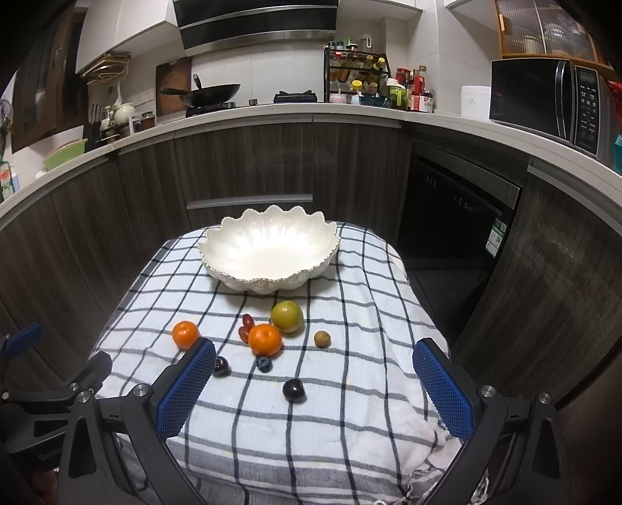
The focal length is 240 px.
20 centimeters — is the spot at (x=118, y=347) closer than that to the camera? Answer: no
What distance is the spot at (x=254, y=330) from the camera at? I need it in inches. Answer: roughly 12.2 inches
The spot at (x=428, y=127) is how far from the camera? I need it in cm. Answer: roughly 64.7 centimeters
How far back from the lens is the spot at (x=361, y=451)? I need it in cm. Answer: roughly 19.5 centimeters
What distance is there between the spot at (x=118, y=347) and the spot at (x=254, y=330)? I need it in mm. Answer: roughly 259 millimeters
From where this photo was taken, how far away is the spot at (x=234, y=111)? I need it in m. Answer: roughly 0.719 meters
